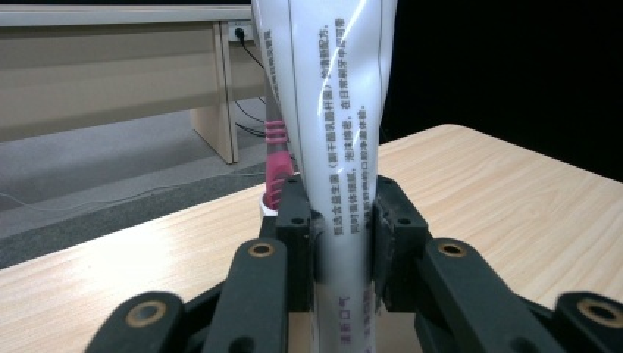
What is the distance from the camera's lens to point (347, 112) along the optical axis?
3.21 inches

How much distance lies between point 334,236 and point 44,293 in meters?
0.23

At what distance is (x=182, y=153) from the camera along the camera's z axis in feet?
5.59

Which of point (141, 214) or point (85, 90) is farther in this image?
point (141, 214)

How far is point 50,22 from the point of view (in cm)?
96.5

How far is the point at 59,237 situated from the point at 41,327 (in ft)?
4.01

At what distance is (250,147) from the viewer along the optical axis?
70.77 inches

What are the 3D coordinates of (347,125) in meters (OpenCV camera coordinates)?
(0.010, -0.013, 0.082)

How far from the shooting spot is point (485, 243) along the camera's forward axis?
0.859 ft

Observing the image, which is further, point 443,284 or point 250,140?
point 250,140

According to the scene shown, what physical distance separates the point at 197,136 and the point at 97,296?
1.80 metres

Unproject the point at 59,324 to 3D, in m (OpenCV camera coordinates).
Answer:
(-0.151, 0.089, 0.190)

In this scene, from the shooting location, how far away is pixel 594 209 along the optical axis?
12.10 inches

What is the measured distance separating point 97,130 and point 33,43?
104.8cm

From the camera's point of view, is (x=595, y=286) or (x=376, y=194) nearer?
(x=376, y=194)

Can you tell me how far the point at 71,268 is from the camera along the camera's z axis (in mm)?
226

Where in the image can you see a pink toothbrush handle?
(275, 166)

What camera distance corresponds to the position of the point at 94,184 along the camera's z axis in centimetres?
143.7
